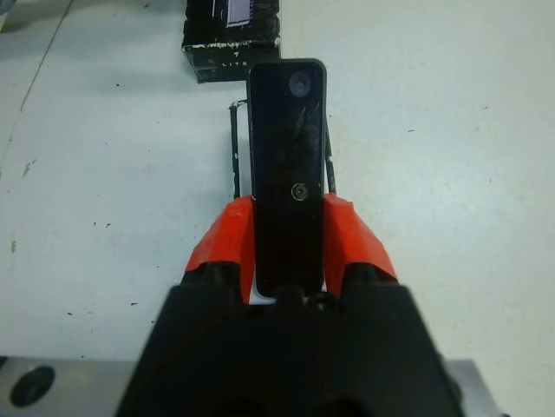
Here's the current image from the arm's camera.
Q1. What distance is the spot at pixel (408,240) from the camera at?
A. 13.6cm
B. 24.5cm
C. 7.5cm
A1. A

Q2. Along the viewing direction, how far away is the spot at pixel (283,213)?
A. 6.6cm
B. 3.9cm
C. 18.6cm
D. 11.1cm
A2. D

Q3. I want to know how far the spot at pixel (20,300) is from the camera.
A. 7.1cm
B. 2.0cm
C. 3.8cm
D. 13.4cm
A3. D

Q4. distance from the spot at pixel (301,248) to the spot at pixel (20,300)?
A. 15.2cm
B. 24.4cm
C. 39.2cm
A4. A

